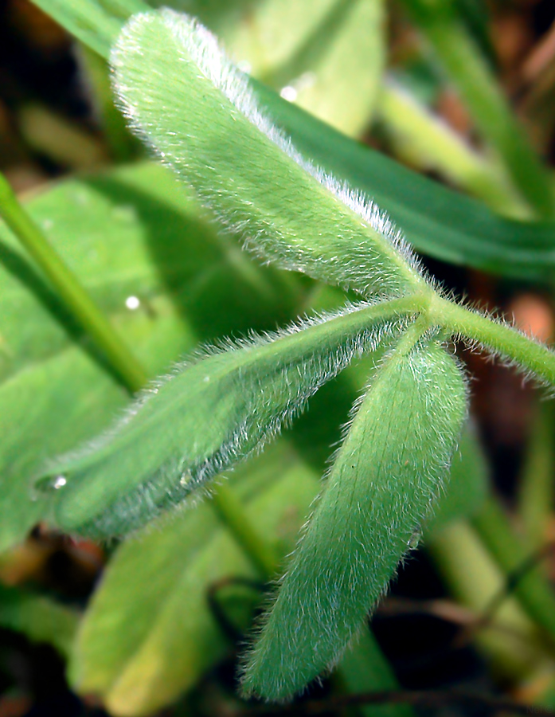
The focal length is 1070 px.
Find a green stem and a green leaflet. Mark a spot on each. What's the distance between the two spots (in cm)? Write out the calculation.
Green stem: at (244, 530), depth ≈ 6.0 cm
Green leaflet: at (205, 420), depth ≈ 4.2 cm
Offset in the image plane ≈ 0.7 cm
Depth offset = 6.0 − 4.2 = 1.8 cm
Distance = √(offset in the image plane² + depth offset²) = √(0.7² + 1.8²) = 1.9 cm
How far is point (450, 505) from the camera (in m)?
0.064
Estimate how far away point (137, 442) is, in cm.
4.1
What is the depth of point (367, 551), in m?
0.045
